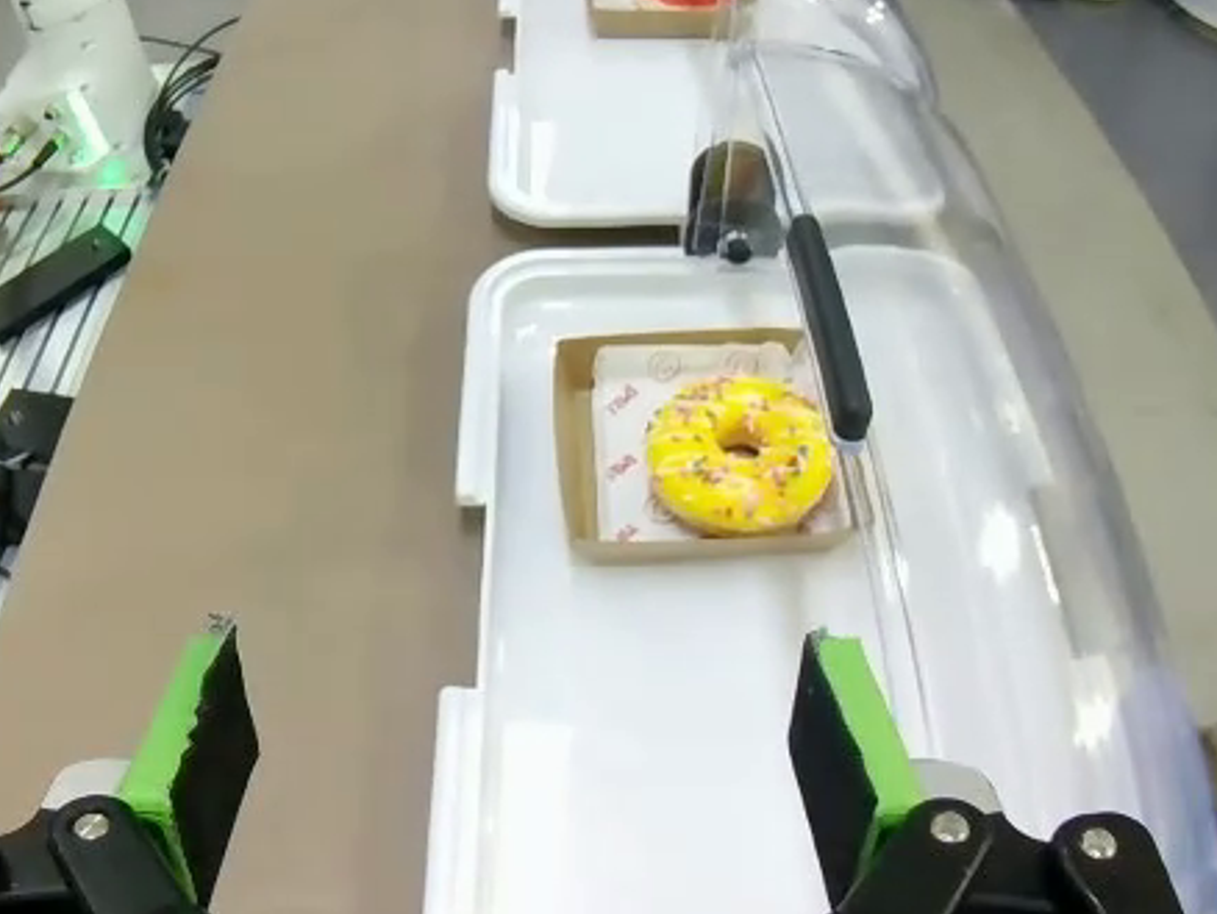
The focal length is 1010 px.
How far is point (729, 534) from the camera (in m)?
0.46
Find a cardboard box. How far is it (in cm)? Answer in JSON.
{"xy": [570, 379], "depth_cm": 53.3}
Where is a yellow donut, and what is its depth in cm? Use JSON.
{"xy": [721, 490], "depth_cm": 45.9}
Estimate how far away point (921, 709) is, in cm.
40.1
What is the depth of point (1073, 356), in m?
1.63
